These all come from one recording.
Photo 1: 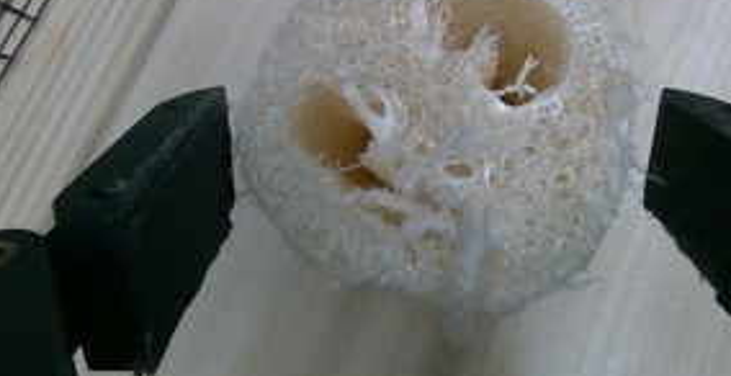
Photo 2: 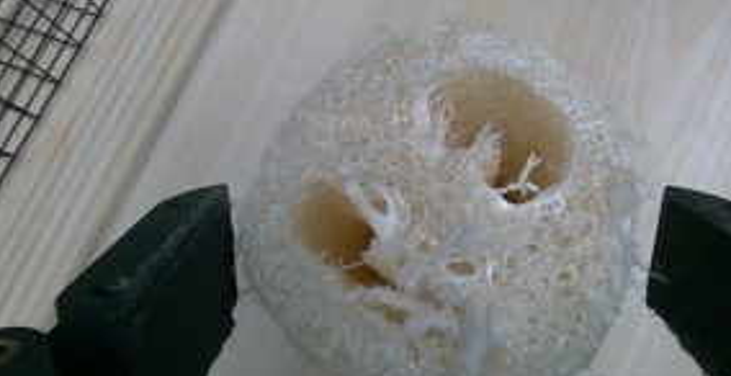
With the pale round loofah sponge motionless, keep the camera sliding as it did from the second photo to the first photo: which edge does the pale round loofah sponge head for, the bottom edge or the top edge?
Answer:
the top edge
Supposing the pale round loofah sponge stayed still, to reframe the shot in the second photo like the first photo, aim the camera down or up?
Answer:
down
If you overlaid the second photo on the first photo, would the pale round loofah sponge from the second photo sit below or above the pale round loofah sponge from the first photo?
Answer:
below
